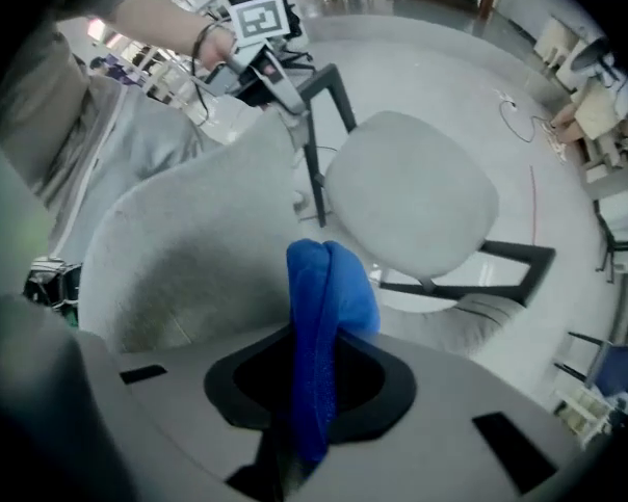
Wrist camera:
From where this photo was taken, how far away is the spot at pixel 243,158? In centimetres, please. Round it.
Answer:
Somewhere near 16 centimetres.
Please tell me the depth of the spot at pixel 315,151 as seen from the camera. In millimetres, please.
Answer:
It's about 352 millimetres away.
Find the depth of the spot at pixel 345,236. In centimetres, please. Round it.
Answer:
That's 83 centimetres.
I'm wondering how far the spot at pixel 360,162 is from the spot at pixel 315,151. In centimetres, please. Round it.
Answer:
Looks like 11 centimetres.
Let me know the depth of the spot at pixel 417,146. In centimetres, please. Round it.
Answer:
Roughly 30 centimetres.
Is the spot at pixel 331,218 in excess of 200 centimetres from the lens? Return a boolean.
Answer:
false
